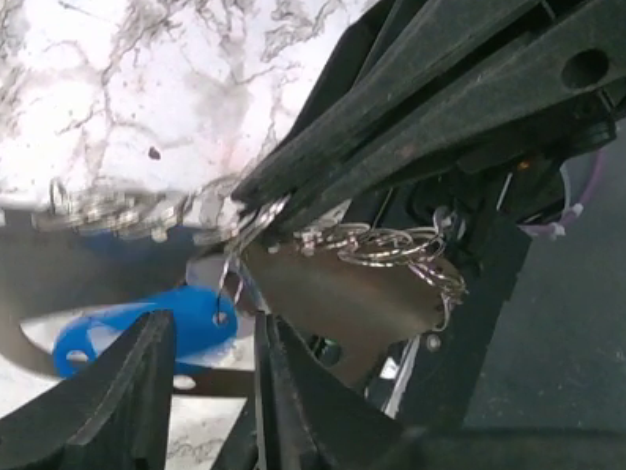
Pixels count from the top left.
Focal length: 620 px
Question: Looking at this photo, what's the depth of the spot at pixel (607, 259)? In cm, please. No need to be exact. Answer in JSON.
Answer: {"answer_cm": 58}

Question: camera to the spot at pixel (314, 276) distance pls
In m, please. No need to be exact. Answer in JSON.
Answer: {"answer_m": 0.17}

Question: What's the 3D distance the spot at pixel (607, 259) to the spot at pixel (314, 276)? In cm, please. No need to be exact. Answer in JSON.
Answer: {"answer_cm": 49}

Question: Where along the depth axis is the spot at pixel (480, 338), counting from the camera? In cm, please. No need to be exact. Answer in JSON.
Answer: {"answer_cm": 49}

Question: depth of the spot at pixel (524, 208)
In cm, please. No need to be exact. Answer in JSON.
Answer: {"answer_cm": 56}

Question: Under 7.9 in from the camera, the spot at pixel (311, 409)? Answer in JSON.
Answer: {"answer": true}

